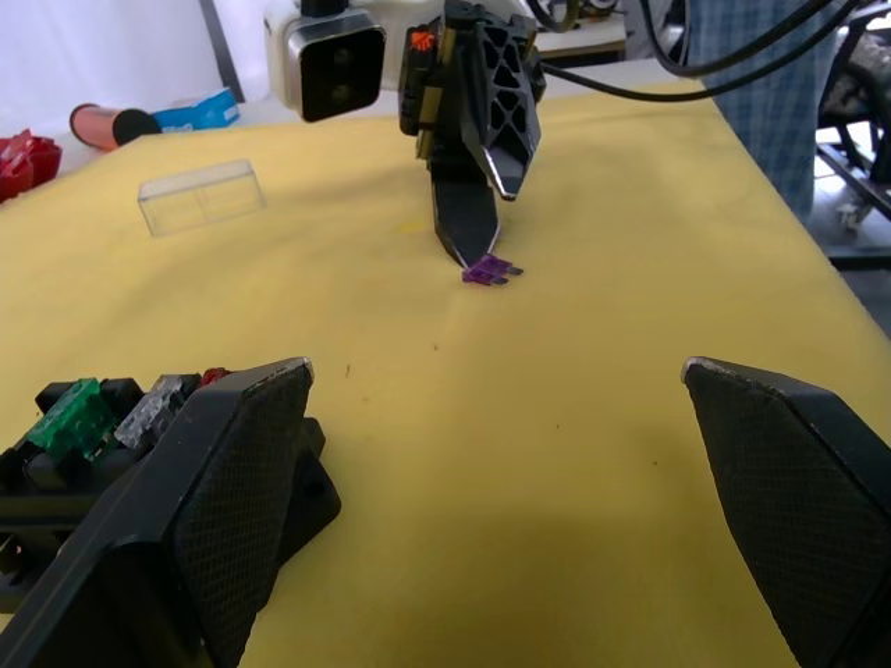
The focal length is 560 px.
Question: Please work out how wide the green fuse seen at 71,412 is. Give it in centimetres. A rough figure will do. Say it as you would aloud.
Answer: Two centimetres

